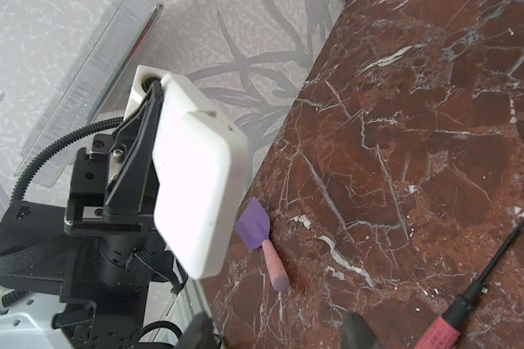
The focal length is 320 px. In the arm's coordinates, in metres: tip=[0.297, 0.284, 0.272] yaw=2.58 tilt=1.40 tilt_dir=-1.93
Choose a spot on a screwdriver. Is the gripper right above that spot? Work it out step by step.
Screwdriver: at (466, 305)
Where the gripper would land: below the picture
Offset right in the picture ~ -0.030 m
Offset up in the picture ~ 0.082 m
Picture right, in the arm's axes = (cos(yaw), sin(yaw)) = (cos(2.58), sin(2.58)) = (-0.846, 0.533)
Picture up, in the arm's axes = (-sin(yaw), cos(yaw)) = (-0.533, -0.846)
Move = offset right * picture right + offset up * picture up = -0.030 * (-0.846, 0.533) + 0.082 * (-0.533, -0.846) = (-0.018, -0.085) m
Target = tip + move = (0.297, 0.284) + (-0.018, -0.085) = (0.279, 0.199) m
Distance to move = sqrt((-0.018)**2 + (-0.085)**2) = 0.087 m
Lined up (within 0.02 m)? 0.087 >= 0.02, so no
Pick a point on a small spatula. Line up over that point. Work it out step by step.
Small spatula: at (274, 266)
Where the gripper would land: below the picture
Offset right in the picture ~ -0.262 m
Offset up in the picture ~ 0.208 m
Picture right, in the arm's axes = (cos(yaw), sin(yaw)) = (cos(2.58), sin(2.58)) = (-0.846, 0.533)
Picture up, in the arm's axes = (-sin(yaw), cos(yaw)) = (-0.533, -0.846)
Move = offset right * picture right + offset up * picture up = -0.262 * (-0.846, 0.533) + 0.208 * (-0.533, -0.846) = (0.111, -0.316) m
Target = tip + move = (0.297, 0.284) + (0.111, -0.316) = (0.408, -0.032) m
Distance to move = sqrt(0.111**2 + (-0.316)**2) = 0.335 m
Lined up before moving (within 0.02 m)? 0.335 >= 0.02, so no
